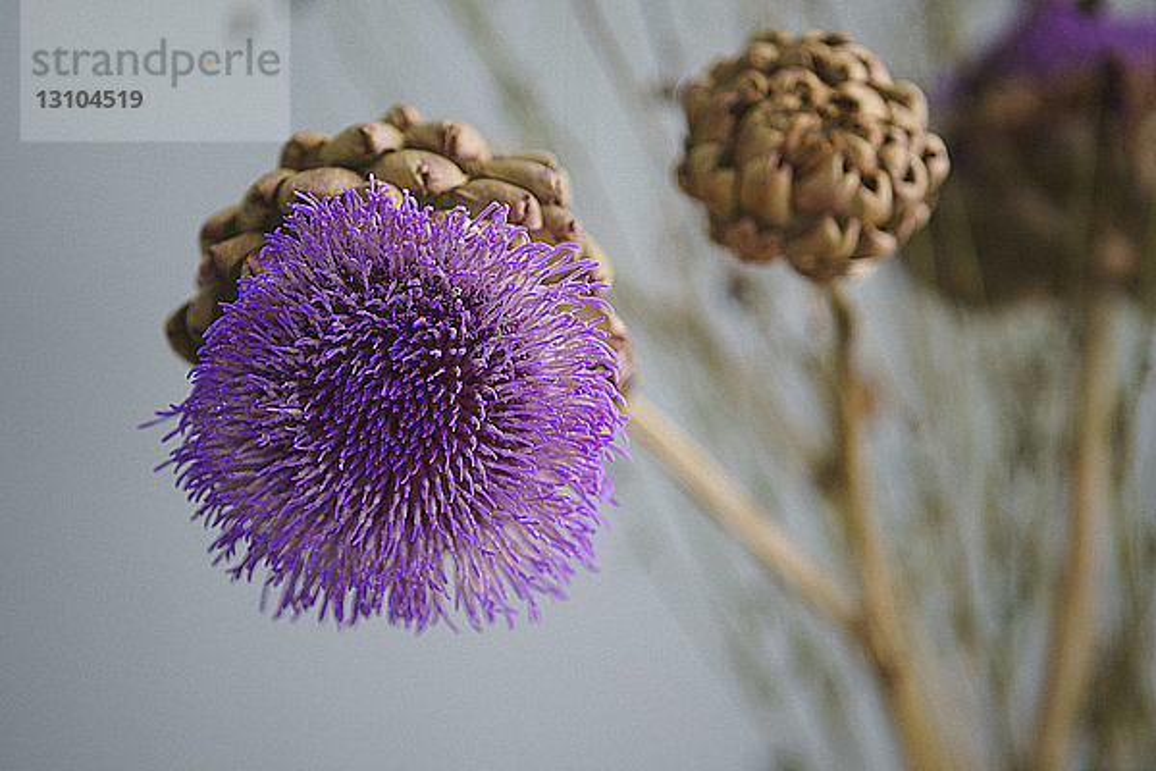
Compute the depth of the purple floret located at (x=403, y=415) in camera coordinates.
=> around 8.9 inches
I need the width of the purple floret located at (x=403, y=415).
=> around 2.8 inches
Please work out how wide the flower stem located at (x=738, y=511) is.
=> around 0.3 inches
